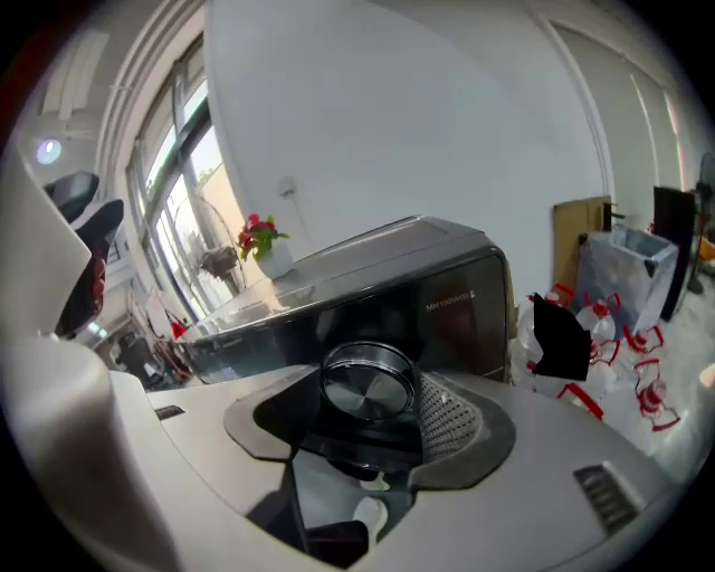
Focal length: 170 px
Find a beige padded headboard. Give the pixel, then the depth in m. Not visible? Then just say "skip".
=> skip
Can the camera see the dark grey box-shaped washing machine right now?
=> Yes
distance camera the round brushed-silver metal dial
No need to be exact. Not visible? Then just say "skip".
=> 0.09 m
